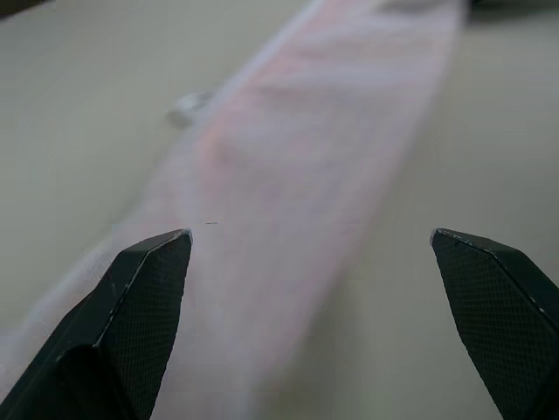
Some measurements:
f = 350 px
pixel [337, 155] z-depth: 18.7 cm.
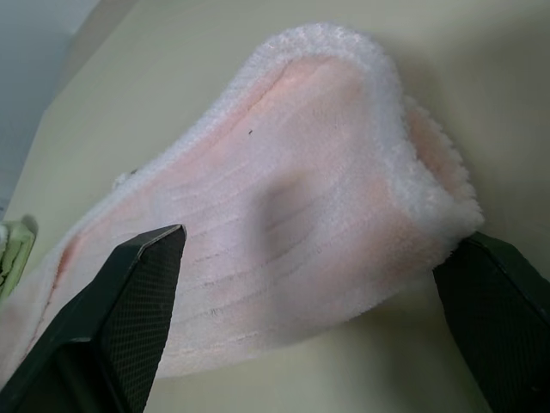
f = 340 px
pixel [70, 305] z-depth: 6.2 cm.
